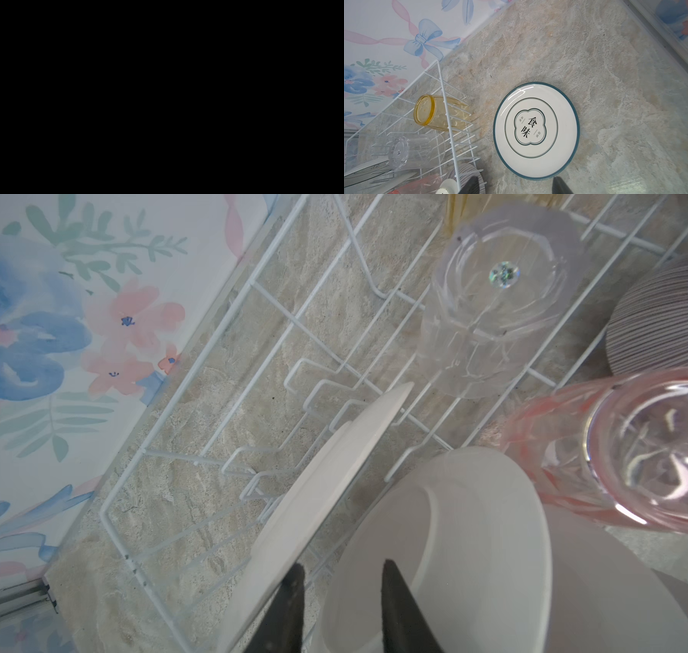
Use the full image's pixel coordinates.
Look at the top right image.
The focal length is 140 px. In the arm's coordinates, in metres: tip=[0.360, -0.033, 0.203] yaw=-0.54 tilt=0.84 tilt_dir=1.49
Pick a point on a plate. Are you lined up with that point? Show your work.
Plate: at (536, 129)
Spot straight below the gripper: (556, 159)
Gap right in the picture ≈ -0.036 m
Gap up in the picture ≈ 0.053 m
Picture right, in the arm's axes = (cos(yaw), sin(yaw)) = (cos(-0.54), sin(-0.54)) = (0.858, -0.514)
Picture up, in the arm's axes = (-sin(yaw), cos(yaw)) = (0.514, 0.858)
Move = gap right × picture right + gap up × picture up = -0.036 × (0.858, -0.514) + 0.053 × (0.514, 0.858) = (-0.004, 0.064) m
Goal = tip + move = (0.360, -0.033) + (-0.004, 0.064) = (0.356, 0.031) m
Length of the move = √((-0.004)² + 0.064²) = 0.064 m
Lined up (within 0.02 m)? 0.064 ≥ 0.02, so no
